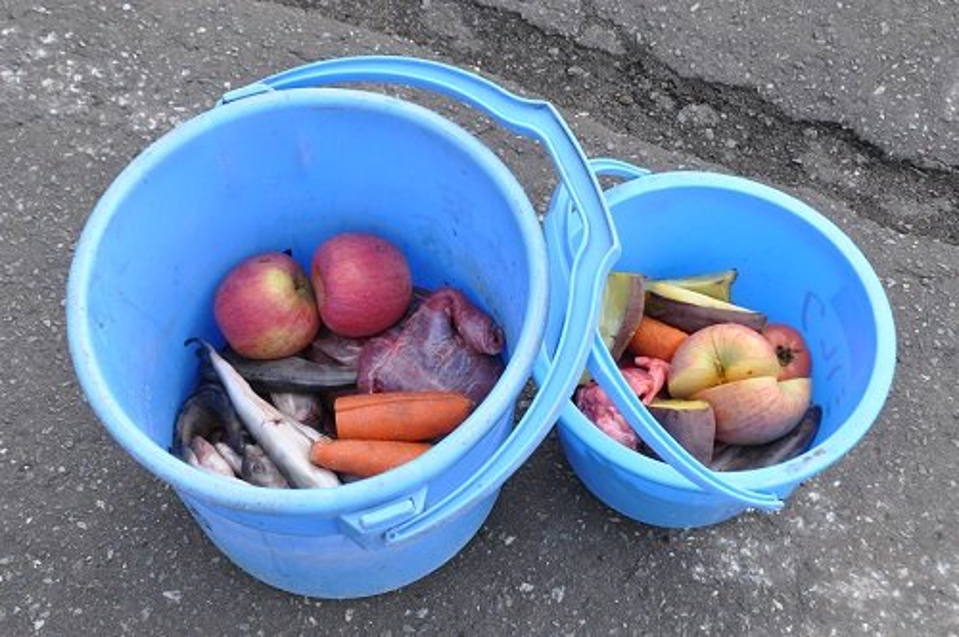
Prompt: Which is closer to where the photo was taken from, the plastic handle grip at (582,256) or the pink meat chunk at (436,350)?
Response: The plastic handle grip.

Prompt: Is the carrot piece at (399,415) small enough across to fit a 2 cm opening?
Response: No.

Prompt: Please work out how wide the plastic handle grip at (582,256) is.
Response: 27.4 cm.

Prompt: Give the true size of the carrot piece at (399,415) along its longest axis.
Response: 10.1 cm.

